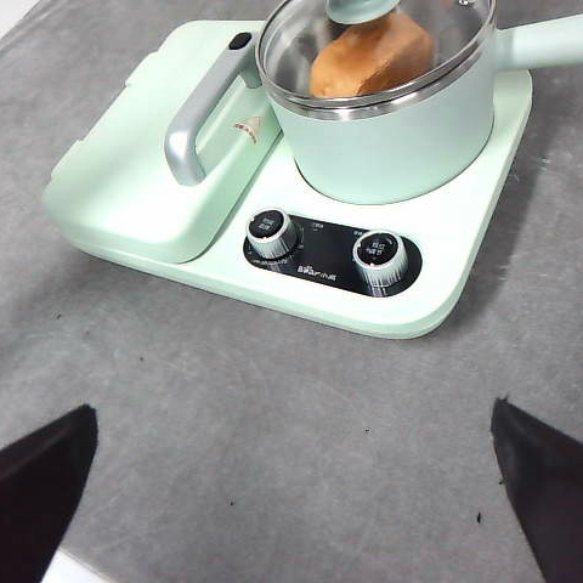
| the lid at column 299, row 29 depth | 0.389 m. |
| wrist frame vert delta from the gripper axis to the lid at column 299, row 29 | Up: 0.103 m. |
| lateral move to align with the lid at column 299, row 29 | Right: 0.004 m. |
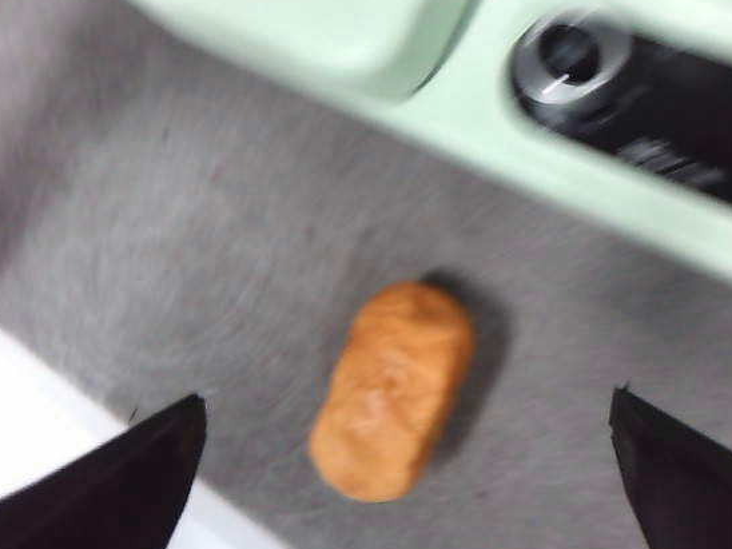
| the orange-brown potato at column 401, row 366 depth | 0.242 m. |
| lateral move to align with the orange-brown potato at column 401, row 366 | Left: 0.003 m. |
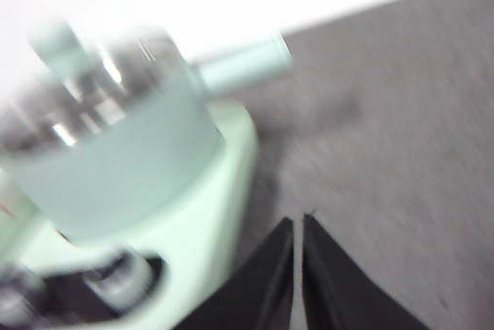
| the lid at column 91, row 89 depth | 0.326 m. |
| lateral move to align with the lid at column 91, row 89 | Left: 0.153 m. |
